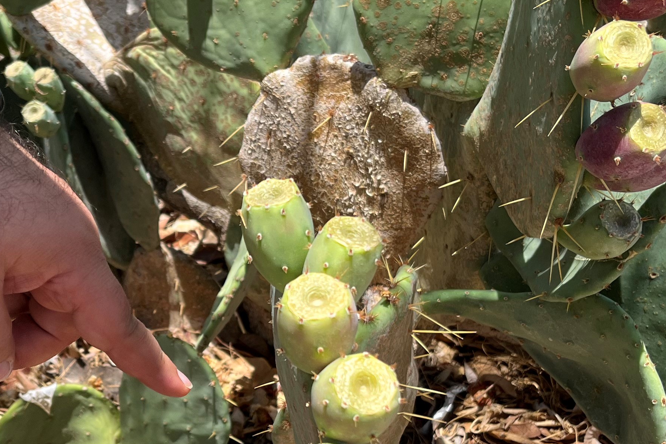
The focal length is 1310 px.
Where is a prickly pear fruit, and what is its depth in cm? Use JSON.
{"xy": [634, 147], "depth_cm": 57.2}
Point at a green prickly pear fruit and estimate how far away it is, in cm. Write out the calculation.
Pixel: (277, 229)
Endpoints: (271, 178), (283, 289)
Span in the image = sqrt((283 - 271)^2 + (289 - 178)^2) = 112 px
Physical span ≈ 5.4 cm
Distance from the camera = focal length * physical span / span in the image = 1310 * 5.4 / 112 = 63.2 cm
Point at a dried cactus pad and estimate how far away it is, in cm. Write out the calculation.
Pixel: (346, 147)
Endpoints: (260, 85), (430, 208)
Span in the image = sqrt((430 - 260)^2 + (208 - 85)^2) = 210 px
Physical span ≈ 13.0 cm
Distance from the camera = focal length * physical span / span in the image = 1310 * 13.0 / 210 = 81.1 cm
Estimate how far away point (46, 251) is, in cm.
59.0
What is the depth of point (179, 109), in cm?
101.9
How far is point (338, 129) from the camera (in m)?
0.806
